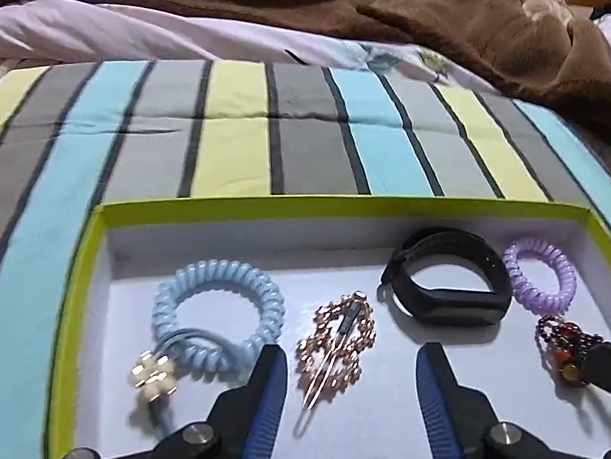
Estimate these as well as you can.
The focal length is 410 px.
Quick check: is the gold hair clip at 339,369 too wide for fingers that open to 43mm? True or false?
false
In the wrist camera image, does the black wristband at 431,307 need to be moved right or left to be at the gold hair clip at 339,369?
left
